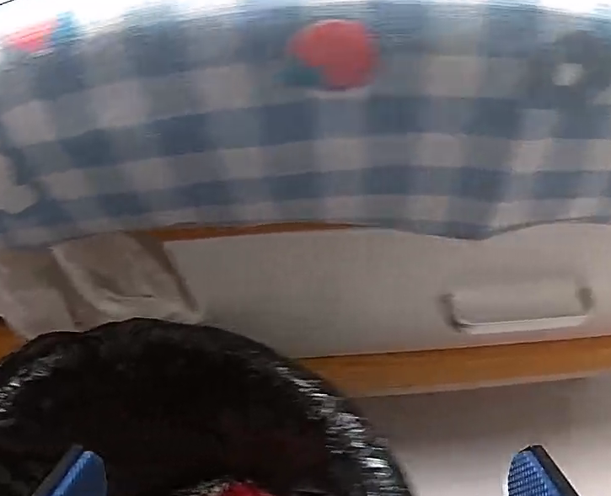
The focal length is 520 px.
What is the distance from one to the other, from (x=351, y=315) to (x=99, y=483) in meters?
0.232

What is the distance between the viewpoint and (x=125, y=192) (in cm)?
16.5

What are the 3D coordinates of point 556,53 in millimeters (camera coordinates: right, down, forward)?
(66, -54, 120)

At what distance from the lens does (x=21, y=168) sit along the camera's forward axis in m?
0.150

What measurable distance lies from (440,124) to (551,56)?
0.038 m

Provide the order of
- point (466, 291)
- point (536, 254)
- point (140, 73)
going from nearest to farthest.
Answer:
1. point (140, 73)
2. point (536, 254)
3. point (466, 291)

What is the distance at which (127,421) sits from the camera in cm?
34.1

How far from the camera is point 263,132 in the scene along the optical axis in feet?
0.479

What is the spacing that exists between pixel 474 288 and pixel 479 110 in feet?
0.594

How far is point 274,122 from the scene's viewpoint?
0.470ft

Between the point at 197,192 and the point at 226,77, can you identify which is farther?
the point at 197,192

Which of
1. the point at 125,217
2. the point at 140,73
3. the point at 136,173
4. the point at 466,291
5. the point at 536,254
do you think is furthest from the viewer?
the point at 466,291

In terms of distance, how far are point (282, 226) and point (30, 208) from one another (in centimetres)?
11.8

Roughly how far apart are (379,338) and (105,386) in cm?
18.4

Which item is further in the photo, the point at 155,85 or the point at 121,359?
the point at 121,359

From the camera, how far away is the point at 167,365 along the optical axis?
0.976 ft

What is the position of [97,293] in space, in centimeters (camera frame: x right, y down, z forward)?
(-13.0, 2.6, 30.7)

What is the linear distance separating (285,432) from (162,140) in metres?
0.221

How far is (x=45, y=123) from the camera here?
0.136 metres

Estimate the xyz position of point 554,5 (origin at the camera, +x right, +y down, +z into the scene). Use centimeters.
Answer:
(6.2, -6.4, 11.2)

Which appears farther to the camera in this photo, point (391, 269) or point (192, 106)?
point (391, 269)

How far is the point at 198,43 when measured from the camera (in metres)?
0.121

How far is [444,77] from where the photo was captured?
0.425 ft
